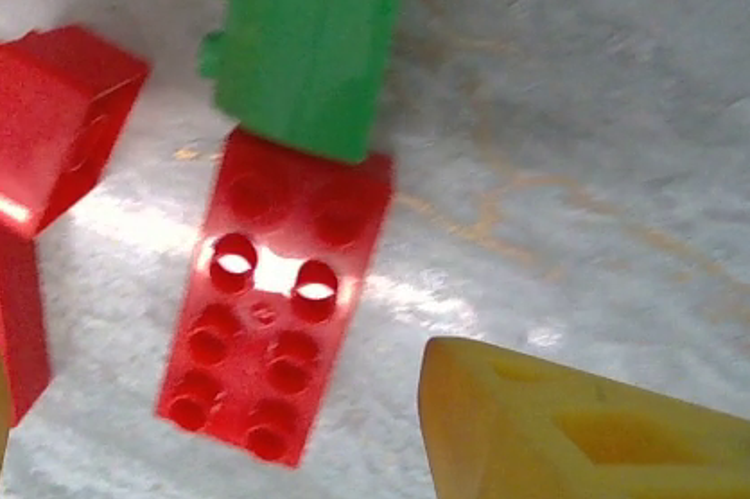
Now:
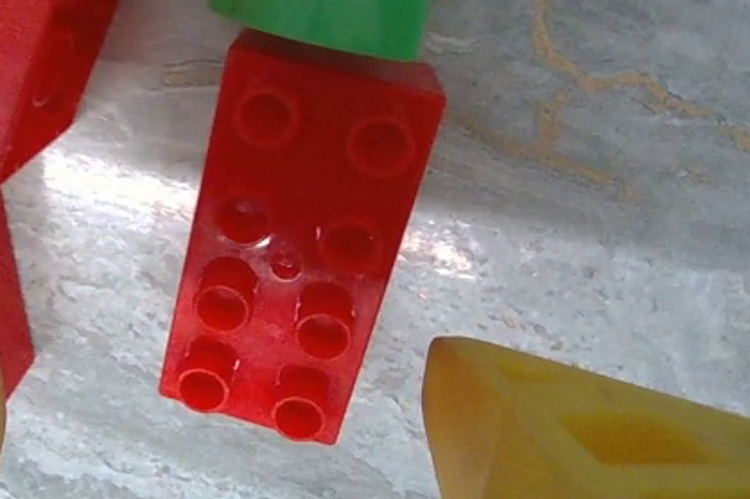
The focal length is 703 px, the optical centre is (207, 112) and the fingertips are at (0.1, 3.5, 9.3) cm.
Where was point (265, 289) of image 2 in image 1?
[244, 333]
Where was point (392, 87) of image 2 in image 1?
[350, 179]
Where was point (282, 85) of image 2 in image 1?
[265, 171]
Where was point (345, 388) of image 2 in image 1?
[307, 421]
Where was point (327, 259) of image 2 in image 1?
[295, 312]
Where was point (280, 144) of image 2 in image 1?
[262, 217]
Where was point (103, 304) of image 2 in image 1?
[113, 336]
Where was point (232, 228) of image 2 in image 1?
[220, 281]
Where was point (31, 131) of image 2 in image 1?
[65, 190]
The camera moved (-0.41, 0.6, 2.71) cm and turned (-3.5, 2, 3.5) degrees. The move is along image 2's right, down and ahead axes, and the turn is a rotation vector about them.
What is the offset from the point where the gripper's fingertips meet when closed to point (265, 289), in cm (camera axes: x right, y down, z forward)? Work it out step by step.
In image 1: (244, 333)
Lens distortion: small
With the camera's turn undone = (244, 333) rotated by (3.5, -2, -3.5) degrees = (231, 285)
Shift in x = 231 - 265 = -34 px
Pixels from centre = 231 - 207 = 24 px
Depth = (focal length * move right - pixels from centre * move ahead) / shift = (703 * (-0.41) - 24 * 2.71) / (-34) = (-288.23 - 65.04) / (-34) = -353.27 / (-34) = 10.4 cm
Right of the camera = (x - centre x) * depth / focal length = (265 - 207) * 10.4 / 703 = 0.9 cm
Down from the camera = (y - centre y) * depth / focal length = (289 - 112) * 10.4 / 703 = 2.6 cm
Offset = (right, down, depth) - fingertips = (0.9, 2.6, 10.4) - (0.1, 3.5, 9.3) = (0.8, -0.9, 1.1) cm
If I closed now, would that point be between the fingertips? maybe
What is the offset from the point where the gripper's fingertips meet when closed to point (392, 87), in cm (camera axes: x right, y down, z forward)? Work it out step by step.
In image 1: (350, 179)
Lens distortion: small
With the camera's turn undone = (350, 179) rotated by (3.5, -2, -3.5) degrees = (327, 128)
Shift in x = 327 - 392 = -65 px
Pixels from centre = 327 - 207 = 120 px
Depth = (focal length * move right - pixels from centre * move ahead) / shift = (703 * (-0.41) - 120 * 2.71) / (-65) = (-288.23 - 325.2) / (-65) = -613.43 / (-65) = 9.4 cm
Right of the camera = (x - centre x) * depth / focal length = (392 - 207) * 9.4 / 703 = 2.5 cm
Down from the camera = (y - centre y) * depth / focal length = (87 - 112) * 9.4 / 703 = -0.3 cm
Offset = (right, down, depth) - fingertips = (2.5, -0.3, 9.4) - (0.1, 3.5, 9.3) = (2.4, -3.8, 0.1) cm
If I closed now, would that point be between the fingertips? no
